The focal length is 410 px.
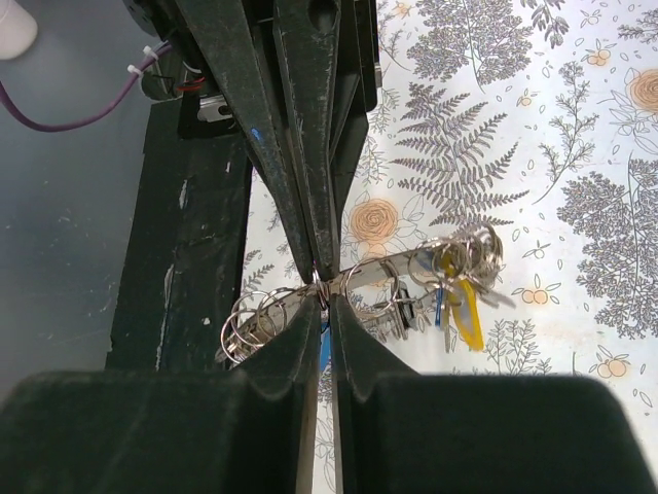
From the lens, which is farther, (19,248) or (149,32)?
(19,248)

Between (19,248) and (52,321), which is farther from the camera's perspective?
(19,248)

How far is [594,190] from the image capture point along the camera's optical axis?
29.2 cm

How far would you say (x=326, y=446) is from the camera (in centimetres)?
28.4

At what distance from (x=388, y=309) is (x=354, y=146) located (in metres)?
0.162

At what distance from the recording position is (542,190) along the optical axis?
0.302 meters

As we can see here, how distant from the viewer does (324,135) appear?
123 millimetres

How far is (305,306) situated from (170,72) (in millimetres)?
432

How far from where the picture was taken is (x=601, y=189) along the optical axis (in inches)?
11.46

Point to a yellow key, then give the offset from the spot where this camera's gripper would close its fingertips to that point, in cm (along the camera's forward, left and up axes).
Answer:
[468, 314], offset (13.7, -10.0, -2.5)

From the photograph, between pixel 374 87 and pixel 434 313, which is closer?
pixel 374 87

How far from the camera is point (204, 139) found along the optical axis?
411 millimetres

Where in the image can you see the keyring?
(380, 270)

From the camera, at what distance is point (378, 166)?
1.135 ft

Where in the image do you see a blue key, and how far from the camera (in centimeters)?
(439, 298), 29.5 centimeters

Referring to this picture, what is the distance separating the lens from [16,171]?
0.475m

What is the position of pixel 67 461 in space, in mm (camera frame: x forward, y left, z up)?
(30, 19, -16)

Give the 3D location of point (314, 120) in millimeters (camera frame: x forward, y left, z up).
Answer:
(122, 5, 39)

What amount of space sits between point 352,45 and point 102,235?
0.364 m

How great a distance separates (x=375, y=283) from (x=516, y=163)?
14.5cm
